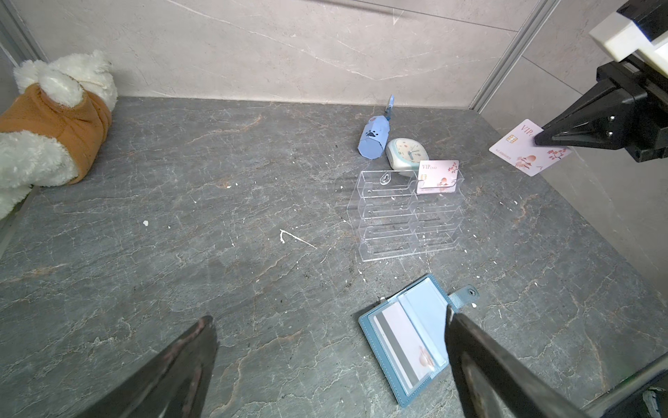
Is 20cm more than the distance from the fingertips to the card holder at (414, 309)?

nope

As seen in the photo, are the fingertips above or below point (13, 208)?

below

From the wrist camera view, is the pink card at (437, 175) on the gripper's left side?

nope

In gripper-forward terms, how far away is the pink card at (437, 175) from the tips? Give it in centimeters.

33.2

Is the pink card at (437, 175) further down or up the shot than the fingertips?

up

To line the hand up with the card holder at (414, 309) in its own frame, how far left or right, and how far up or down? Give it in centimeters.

12.5 to the right / 21.1 down

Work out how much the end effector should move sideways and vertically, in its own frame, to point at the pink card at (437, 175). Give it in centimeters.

19.2 to the right / 6.6 down

